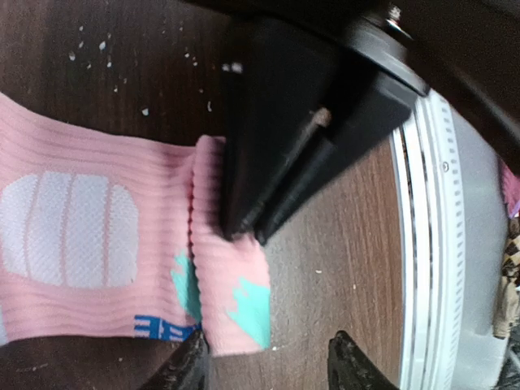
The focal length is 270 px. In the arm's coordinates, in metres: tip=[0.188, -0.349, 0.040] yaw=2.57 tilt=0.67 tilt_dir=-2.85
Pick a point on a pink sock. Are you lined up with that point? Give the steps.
Pink sock: pixel (107, 215)
Where the gripper would land if lowered vertically: (265, 340)
Gap right in the image: about -0.058 m
Gap up in the image: about 0.047 m
Image right, in the arm's axes = (cos(yaw), sin(yaw)) = (cos(2.57), sin(2.57)) = (-0.841, 0.541)
Image up, in the arm's axes = (-sin(yaw), cos(yaw)) = (-0.541, -0.841)
Move = gap right * image right + gap up * image up = -0.058 * (-0.841, 0.541) + 0.047 * (-0.541, -0.841) = (0.023, -0.071) m
Target = tip + move = (0.188, -0.349) + (0.023, -0.071) = (0.211, -0.420) m
Length of the move = sqrt(0.023^2 + (-0.071)^2) = 0.075 m
Lined up (within 0.02 m)? 0.075 >= 0.02, so no
